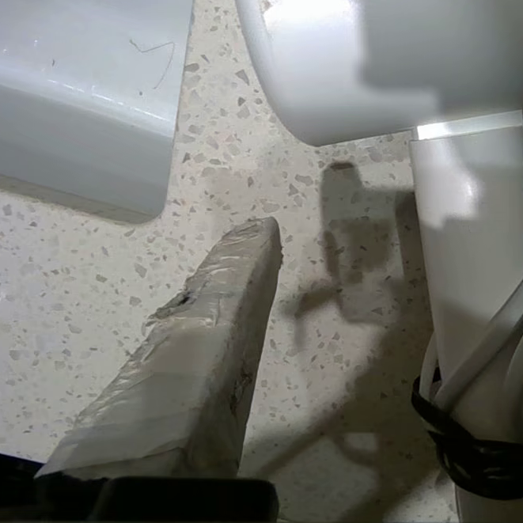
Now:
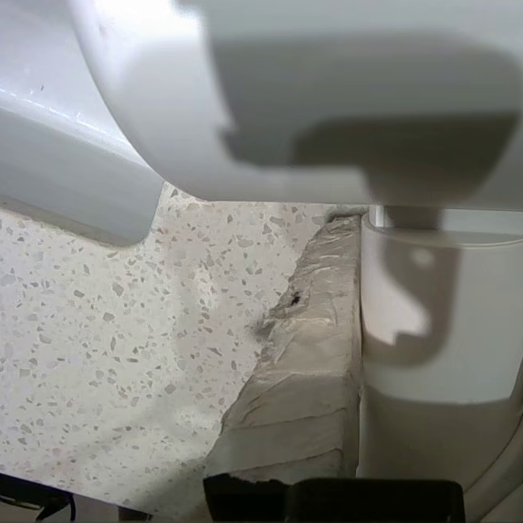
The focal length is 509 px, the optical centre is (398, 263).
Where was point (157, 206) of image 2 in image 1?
[170, 175]
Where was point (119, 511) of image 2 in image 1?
hidden
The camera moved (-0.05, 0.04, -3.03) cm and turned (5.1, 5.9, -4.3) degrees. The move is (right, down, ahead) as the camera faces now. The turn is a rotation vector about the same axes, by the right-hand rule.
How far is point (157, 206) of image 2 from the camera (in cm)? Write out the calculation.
Same point in image 1: (170, 175)
Lens distortion: small
Without the rotation = (170, 175) rotated by (-5.1, -5.9, 4.3) degrees = (113, 198)
Disparity in x = 113 - 157 = -44 px
Pixels from centre = 113 - 398 = -285 px
Depth = (focal length × move right - pixels from centre × move ahead) / disparity = (509 × (-0.05) - (-285) × (-3.03)) / (-44) = (-25.45 - 863.55) / (-44) = -889 / (-44) = 20.2 cm
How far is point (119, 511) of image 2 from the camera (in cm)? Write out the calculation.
Same point in image 1: hidden, so can't triangulate
Depth ≈ 23.8 cm
